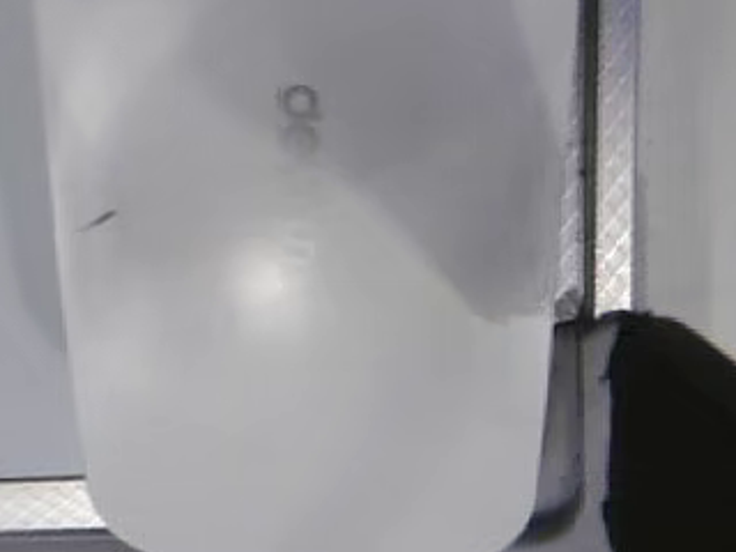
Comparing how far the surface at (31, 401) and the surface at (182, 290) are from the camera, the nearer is the surface at (182, 290).
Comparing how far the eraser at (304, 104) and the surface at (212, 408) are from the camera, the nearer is the eraser at (304, 104).
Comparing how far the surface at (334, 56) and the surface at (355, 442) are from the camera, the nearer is the surface at (334, 56).
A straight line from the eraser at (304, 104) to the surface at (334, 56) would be 7 mm long.
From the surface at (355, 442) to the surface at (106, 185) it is 50 mm.
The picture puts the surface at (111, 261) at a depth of 145 mm.
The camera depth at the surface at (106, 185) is 140 mm.
